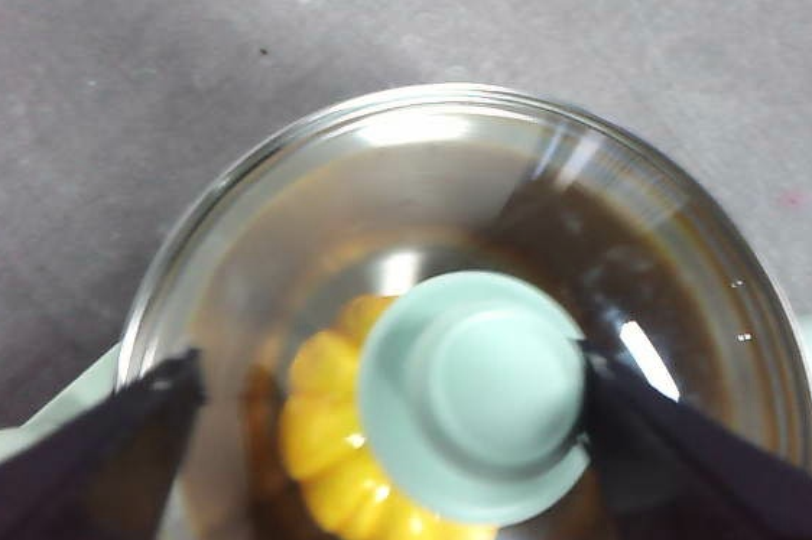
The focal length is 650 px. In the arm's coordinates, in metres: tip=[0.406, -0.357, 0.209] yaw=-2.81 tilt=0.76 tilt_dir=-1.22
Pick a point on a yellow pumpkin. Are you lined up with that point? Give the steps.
Yellow pumpkin: at (325, 439)
Going straight down, the gripper lands at: (392, 368)
Gap right in the image ≈ -0.019 m
Gap up in the image ≈ -0.009 m
Image right, in the arm's axes = (cos(yaw), sin(yaw)) = (cos(-2.81), sin(-2.81)) = (-0.946, -0.326)
Image up, in the arm's axes = (-sin(yaw), cos(yaw)) = (0.326, -0.946)
Move = gap right × image right + gap up × image up = -0.019 × (-0.946, -0.326) + (-0.009) × (0.326, -0.946) = (0.015, 0.015) m
Target = tip + move = (0.406, -0.357) + (0.015, 0.015) = (0.421, -0.342) m
Distance to move = √(0.015² + 0.015²) = 0.021 m
Lined up (within 0.02 m)? 0.021 ≥ 0.02, so no
